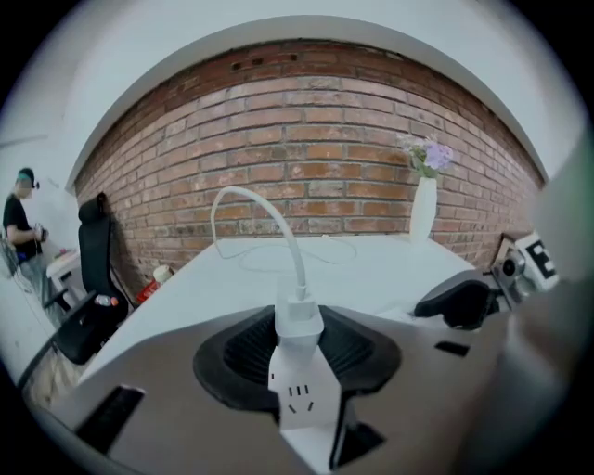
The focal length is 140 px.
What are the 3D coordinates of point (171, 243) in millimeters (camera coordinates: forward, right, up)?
(534, -598, -32)

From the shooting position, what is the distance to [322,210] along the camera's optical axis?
44.7cm

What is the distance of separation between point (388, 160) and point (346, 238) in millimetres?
295

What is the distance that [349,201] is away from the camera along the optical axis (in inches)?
16.99

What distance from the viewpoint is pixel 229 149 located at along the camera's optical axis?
38.8 centimetres

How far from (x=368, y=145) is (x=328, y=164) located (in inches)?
5.86

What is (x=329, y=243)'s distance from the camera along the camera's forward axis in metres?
0.420

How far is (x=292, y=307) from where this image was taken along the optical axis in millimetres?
87

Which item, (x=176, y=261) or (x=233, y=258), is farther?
(x=176, y=261)

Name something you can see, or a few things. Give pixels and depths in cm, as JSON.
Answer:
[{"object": "charger", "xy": [300, 319], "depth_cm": 9.0}]

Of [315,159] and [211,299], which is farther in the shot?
[315,159]

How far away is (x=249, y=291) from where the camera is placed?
0.247 m

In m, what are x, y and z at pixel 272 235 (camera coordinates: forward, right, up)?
(0.488, -0.087, 0.006)

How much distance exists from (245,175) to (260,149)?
95 mm

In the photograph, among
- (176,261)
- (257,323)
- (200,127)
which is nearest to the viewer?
(257,323)

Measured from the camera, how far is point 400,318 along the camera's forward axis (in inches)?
5.55

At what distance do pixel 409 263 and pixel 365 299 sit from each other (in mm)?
191

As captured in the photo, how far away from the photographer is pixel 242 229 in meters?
0.487
